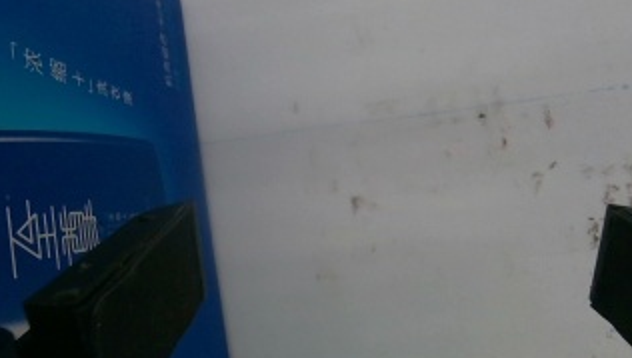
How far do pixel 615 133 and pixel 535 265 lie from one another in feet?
0.25

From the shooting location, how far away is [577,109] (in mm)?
202

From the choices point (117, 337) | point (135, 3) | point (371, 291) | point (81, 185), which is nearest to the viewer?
point (117, 337)

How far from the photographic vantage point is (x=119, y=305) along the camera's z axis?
64 millimetres

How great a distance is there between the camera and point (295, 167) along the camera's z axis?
0.23m

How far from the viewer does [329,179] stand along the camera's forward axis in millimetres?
225

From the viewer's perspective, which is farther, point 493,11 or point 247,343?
point 247,343

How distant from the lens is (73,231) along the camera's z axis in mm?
138

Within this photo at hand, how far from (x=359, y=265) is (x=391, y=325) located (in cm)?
3.5

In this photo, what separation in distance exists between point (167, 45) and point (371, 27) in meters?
0.10

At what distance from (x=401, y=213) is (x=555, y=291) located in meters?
0.09

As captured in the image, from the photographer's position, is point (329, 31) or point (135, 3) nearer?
point (135, 3)

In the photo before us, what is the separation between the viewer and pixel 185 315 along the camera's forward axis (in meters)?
0.09

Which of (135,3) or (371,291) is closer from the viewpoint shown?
(135,3)

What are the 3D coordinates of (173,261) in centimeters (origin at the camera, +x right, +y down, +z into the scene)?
(-2.6, 1.5, 8.2)

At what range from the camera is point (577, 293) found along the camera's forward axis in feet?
0.66

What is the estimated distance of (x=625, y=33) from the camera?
199 millimetres

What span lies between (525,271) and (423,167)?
0.07m

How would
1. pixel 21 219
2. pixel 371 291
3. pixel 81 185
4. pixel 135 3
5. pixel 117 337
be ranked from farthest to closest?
1. pixel 371 291
2. pixel 135 3
3. pixel 81 185
4. pixel 21 219
5. pixel 117 337

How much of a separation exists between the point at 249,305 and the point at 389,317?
0.07 m

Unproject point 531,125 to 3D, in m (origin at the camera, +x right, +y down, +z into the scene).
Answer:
(0.106, -0.027, 0.206)

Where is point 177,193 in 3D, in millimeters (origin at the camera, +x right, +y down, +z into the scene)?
(-64, 7, 207)

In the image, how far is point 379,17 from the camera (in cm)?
22.2
